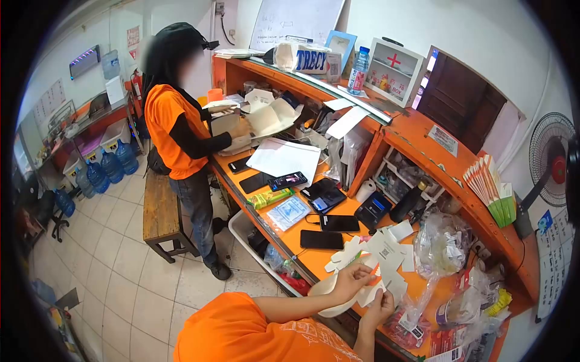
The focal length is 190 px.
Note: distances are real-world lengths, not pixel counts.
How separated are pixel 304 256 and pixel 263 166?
44.5cm

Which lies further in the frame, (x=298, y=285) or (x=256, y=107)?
(x=256, y=107)

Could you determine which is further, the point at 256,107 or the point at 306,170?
the point at 256,107

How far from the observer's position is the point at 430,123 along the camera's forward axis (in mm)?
660

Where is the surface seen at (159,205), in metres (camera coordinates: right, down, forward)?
(-0.944, 0.164, 1.020)

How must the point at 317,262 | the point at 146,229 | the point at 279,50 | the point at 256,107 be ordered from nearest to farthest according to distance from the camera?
the point at 317,262, the point at 279,50, the point at 146,229, the point at 256,107

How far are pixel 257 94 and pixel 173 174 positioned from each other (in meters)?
0.765

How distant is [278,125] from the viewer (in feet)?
3.155

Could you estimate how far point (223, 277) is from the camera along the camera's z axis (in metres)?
1.165

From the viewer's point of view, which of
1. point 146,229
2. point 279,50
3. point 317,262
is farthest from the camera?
point 146,229

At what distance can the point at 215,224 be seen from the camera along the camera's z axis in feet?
4.690

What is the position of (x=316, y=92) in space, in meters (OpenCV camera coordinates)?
(0.078, -0.345, 0.660)

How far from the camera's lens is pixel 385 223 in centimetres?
74.4

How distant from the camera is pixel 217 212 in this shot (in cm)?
153.9

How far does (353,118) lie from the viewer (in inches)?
21.80

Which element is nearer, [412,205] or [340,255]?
[340,255]

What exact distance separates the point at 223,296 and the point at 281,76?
0.834m

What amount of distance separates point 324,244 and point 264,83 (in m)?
1.375

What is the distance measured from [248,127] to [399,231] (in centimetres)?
86.8

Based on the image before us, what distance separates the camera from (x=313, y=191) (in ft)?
2.687

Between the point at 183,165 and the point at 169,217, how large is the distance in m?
0.522

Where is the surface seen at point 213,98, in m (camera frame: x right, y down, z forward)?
(-0.608, -0.612, 1.165)

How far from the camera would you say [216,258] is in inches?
46.06
